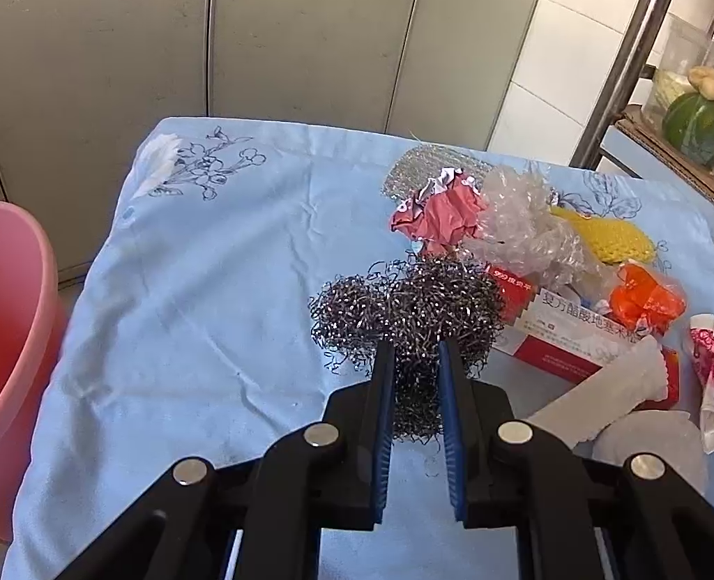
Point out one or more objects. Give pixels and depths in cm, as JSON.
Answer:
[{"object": "steel wool scourer", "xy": [415, 316], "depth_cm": 13.2}]

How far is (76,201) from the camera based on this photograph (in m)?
0.63

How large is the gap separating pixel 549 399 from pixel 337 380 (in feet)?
0.37

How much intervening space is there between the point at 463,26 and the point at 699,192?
645 mm

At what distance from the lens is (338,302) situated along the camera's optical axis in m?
0.14

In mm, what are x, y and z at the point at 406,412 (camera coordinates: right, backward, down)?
(15, -133, 39)

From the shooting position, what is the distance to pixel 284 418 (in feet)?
0.61

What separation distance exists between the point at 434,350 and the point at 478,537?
0.10m

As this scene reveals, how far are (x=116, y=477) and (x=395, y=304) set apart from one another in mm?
142

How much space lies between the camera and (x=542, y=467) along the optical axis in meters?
0.07

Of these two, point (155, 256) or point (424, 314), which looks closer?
point (424, 314)

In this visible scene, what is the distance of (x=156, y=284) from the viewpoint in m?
0.22

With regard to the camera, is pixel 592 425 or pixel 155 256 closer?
pixel 592 425

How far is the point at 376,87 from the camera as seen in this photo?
0.80 meters

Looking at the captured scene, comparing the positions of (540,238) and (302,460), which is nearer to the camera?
(302,460)

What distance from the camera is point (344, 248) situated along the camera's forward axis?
0.867 feet

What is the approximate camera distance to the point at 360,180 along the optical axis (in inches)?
12.10

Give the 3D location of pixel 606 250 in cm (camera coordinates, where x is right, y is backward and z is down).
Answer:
(17.1, -25.9, -2.4)
